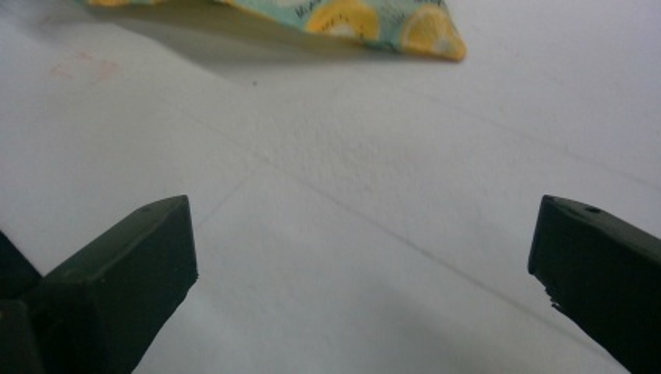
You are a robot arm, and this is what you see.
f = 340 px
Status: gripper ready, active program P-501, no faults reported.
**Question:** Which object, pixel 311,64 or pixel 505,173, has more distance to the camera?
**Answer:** pixel 311,64

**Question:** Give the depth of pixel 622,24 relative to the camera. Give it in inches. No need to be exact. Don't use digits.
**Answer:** nine inches

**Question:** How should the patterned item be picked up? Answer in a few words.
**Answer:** Gently pinch it by its edge

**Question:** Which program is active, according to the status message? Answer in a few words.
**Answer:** P-501

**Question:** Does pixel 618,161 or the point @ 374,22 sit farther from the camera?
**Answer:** the point @ 374,22

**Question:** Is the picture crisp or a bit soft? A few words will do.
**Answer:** A bit soft and grainy

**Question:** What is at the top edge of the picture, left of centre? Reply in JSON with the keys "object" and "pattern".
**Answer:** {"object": "fabric-like item", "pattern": "yellow fruit slices on light teal"}

